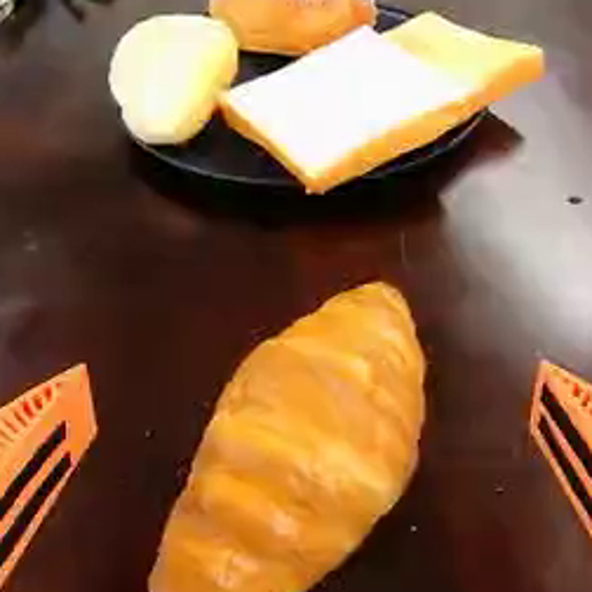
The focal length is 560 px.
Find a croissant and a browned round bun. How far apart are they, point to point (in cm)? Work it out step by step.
Croissant: at (304, 456), depth ≈ 16.6 cm
Browned round bun: at (290, 3), depth ≈ 36.9 cm
Offset in the image plane ≈ 22.7 cm
Depth offset = 36.9 - 16.6 = 20.3 cm
Total distance = sqrt(offset in the image plane^2 + depth offset^2) = sqrt(22.7^2 + 20.3^2) = 30.5 cm
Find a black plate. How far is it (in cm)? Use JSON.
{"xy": [222, 156], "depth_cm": 32.7}
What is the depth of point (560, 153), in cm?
34.3
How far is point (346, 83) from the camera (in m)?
0.32
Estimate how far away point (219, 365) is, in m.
0.24
